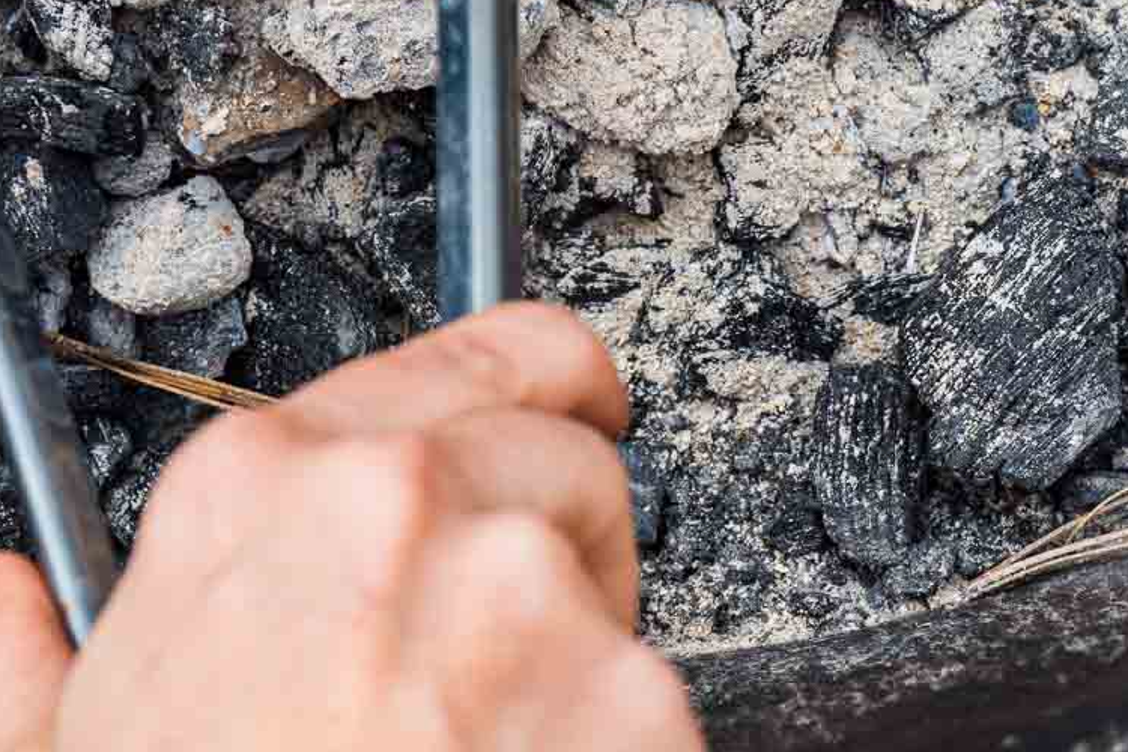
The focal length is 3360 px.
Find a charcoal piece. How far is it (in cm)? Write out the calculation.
Pixel: (1018, 340)
Edge pixels: (990, 485), (1058, 173)
Size in the image = √((1058 - 990)² + (485 - 173)²) = 319 px
Actual size ≈ 5.8 cm
Distance = focal length × actual size / size in the image = 3360 × 5.8 / 319 = 61.1 cm
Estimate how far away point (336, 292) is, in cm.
62.9
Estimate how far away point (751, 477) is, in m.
0.620
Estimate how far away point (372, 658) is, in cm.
39.8
